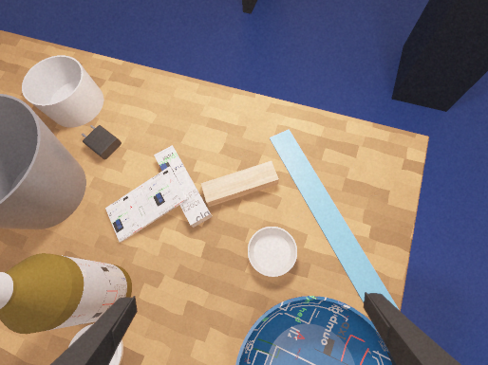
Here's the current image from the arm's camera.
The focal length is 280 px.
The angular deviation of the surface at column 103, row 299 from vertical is 0 deg.
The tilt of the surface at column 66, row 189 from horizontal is 80 deg.
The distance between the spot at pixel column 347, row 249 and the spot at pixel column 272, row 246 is 10cm.
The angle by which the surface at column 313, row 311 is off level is 43 deg.
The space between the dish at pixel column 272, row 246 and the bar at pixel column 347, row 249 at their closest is 4cm.
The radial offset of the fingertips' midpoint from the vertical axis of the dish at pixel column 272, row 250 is 6cm.
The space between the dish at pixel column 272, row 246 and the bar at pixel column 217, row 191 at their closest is 6cm.
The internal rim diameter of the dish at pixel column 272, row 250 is 6cm.
